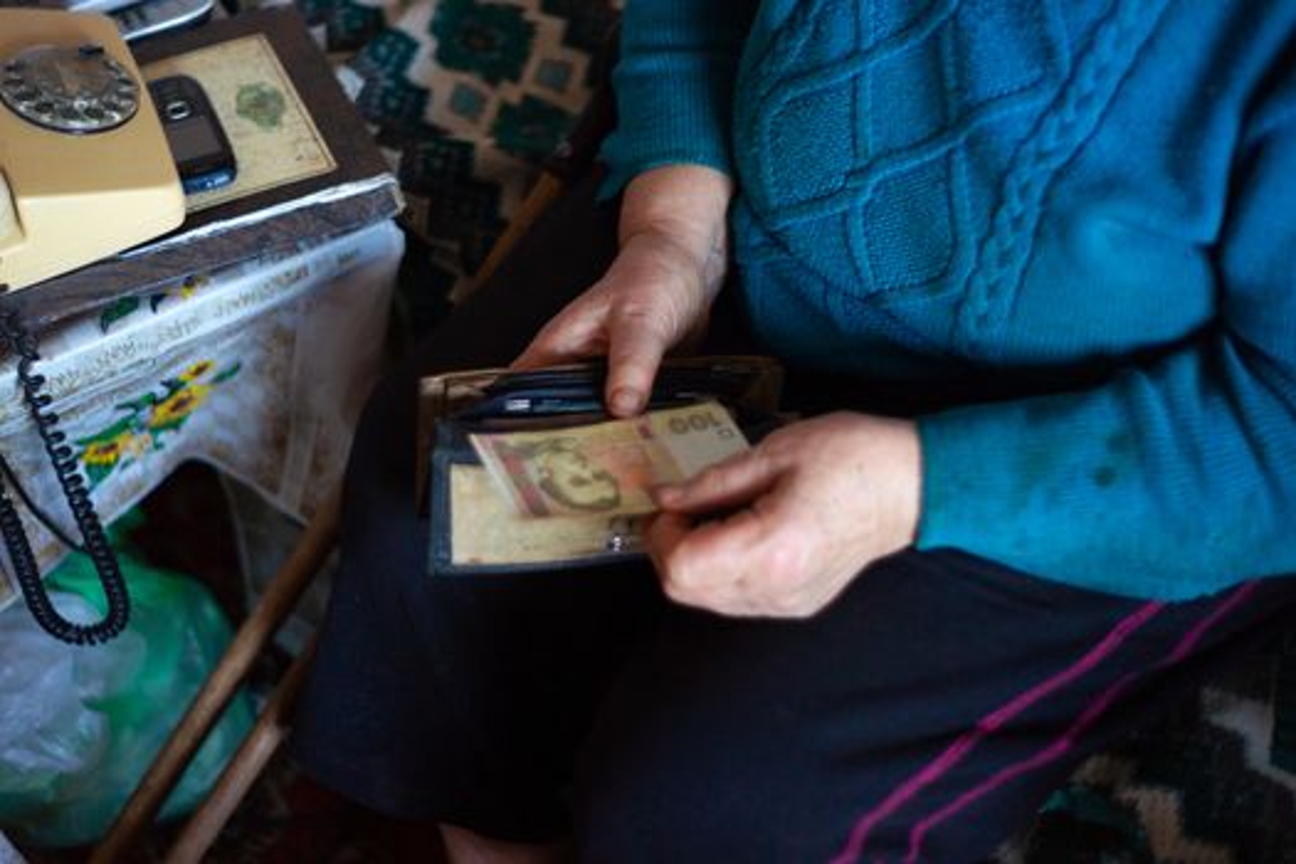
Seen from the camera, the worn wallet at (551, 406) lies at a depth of 98.9 cm.
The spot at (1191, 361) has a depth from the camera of 93.0 cm.
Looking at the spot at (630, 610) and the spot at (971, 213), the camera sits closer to the spot at (971, 213).
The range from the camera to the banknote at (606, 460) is 95.4 cm.
